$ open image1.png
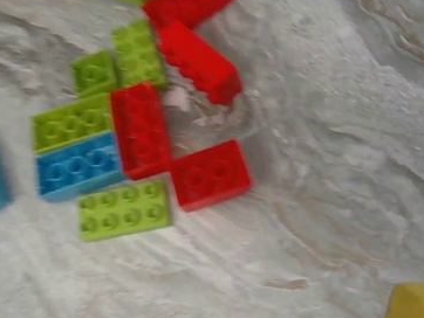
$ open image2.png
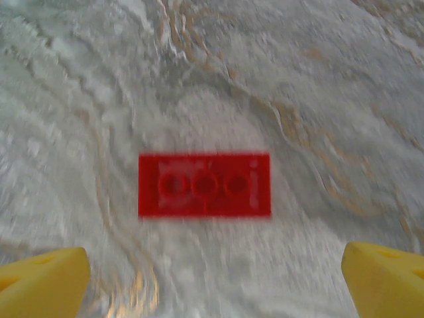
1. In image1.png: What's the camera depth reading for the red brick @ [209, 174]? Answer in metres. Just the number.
0.292
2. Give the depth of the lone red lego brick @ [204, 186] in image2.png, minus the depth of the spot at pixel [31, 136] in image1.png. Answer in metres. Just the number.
-0.226
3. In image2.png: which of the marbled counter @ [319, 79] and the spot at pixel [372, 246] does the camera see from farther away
marbled counter @ [319, 79]
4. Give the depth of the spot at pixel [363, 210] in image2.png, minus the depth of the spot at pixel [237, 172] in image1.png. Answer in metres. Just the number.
-0.146
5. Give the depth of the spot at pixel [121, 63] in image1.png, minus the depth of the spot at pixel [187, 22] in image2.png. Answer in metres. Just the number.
0.190
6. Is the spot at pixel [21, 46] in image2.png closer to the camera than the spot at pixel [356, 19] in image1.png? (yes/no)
yes
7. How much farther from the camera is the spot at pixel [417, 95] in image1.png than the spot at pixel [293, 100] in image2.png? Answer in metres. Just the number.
0.155
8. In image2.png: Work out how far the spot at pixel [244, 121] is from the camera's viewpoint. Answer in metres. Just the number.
0.149
